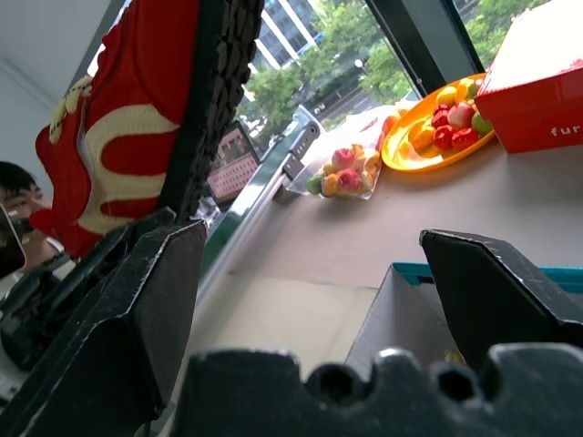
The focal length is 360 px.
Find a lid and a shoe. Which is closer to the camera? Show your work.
Lid: pixel (537, 61), depth: about 32.6 cm
Shoe: pixel (126, 150), depth: about 14.8 cm
Depths: 14.8 < 32.6
Answer: shoe
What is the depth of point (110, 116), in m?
0.15
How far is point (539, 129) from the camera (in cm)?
35.4
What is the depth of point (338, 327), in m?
0.40
